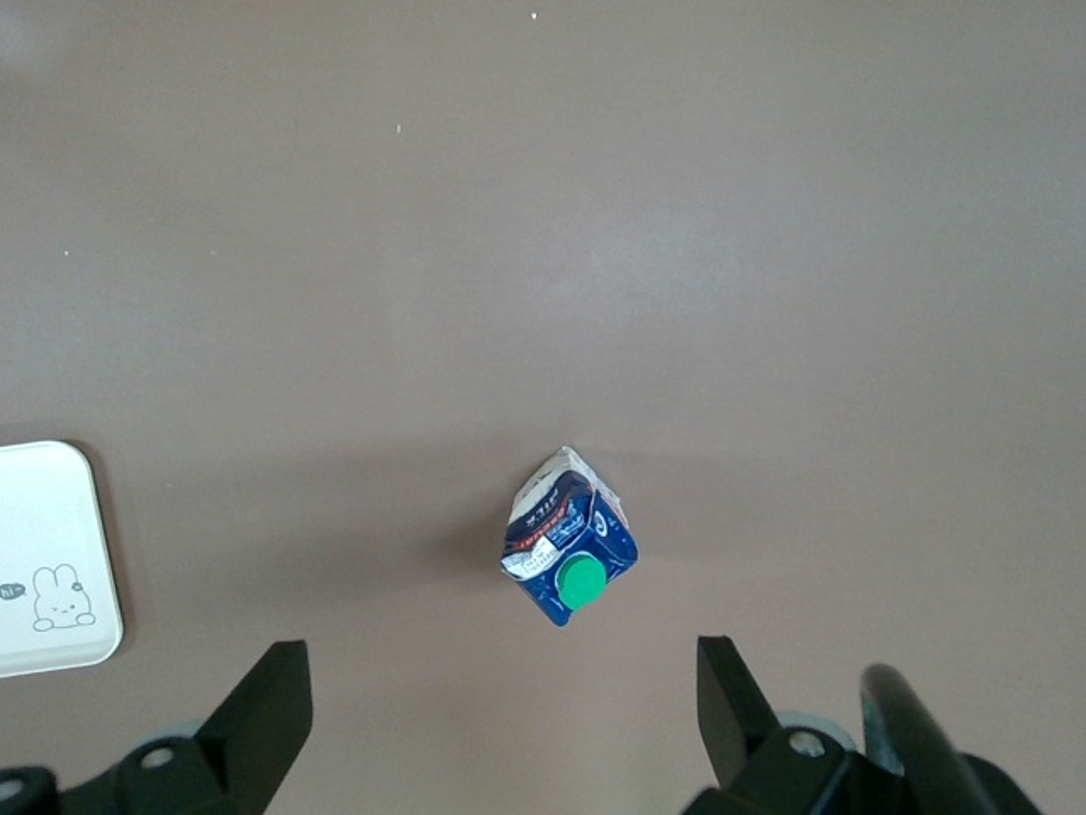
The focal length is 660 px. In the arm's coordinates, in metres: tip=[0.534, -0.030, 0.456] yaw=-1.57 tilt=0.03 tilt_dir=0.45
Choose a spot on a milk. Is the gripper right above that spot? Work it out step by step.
Milk: at (570, 542)
Spot straight below the gripper: (536, 428)
Gap right in the image ≈ 0.025 m
Gap up in the image ≈ -0.051 m
Image right, in the arm's axes = (cos(yaw), sin(yaw)) = (cos(-1.57), sin(-1.57)) = (0.001, -1.000)
Image up, in the arm's axes = (-sin(yaw), cos(yaw)) = (1.000, 0.001)
Move = gap right × image right + gap up × image up = 0.025 × (0.001, -1.000) + (-0.051) × (1.000, 0.001) = (-0.051, -0.025) m
Goal = tip + move = (0.534, -0.030) + (-0.051, -0.025) = (0.483, -0.055) m
Distance to move = √((-0.051)² + (-0.025)²) = 0.057 m
Lined up (within 0.02 m)? 0.057 ≥ 0.02, so no
